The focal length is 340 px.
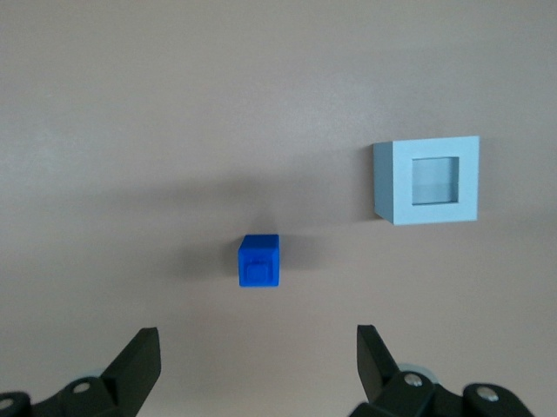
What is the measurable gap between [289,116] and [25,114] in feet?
1.091

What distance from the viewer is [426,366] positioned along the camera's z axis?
0.469 m

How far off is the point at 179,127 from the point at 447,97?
0.337 meters

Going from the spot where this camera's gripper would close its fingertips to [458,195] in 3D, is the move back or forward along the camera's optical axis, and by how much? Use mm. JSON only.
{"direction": "forward", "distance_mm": 198}

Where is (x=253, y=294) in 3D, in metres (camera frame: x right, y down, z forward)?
(-0.039, 0.117, 0.454)

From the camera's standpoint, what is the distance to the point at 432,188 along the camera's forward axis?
0.359m

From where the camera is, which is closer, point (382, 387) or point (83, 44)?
point (382, 387)

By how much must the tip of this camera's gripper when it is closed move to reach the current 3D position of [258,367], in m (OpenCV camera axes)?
(-0.025, 0.170, 0.315)

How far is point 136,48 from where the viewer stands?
40.6 cm

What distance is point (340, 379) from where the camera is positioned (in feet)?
1.550

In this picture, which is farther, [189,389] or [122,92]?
[189,389]

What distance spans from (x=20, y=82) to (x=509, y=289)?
69.0cm

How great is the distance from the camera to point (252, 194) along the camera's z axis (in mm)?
433

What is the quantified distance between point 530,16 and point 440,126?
0.531 feet

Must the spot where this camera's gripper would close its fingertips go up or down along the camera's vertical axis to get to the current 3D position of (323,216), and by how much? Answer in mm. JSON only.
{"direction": "up", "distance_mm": 43}

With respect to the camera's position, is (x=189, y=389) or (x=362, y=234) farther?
(x=189, y=389)

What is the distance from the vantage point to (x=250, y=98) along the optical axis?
1.362ft

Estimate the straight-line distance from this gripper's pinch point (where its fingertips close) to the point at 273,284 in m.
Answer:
0.227

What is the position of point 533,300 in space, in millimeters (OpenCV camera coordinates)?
(343, 125, 453)

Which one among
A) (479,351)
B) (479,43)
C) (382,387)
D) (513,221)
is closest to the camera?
(382,387)

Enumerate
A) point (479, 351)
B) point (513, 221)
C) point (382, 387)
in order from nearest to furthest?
point (382, 387) → point (513, 221) → point (479, 351)

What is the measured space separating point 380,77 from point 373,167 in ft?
0.360

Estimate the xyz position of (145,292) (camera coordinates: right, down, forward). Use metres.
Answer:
(-0.186, 0.114, 0.454)

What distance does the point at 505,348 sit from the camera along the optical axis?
0.464m

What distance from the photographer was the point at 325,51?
0.406 m

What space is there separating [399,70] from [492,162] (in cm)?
16.7

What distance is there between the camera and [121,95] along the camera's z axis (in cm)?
41.5
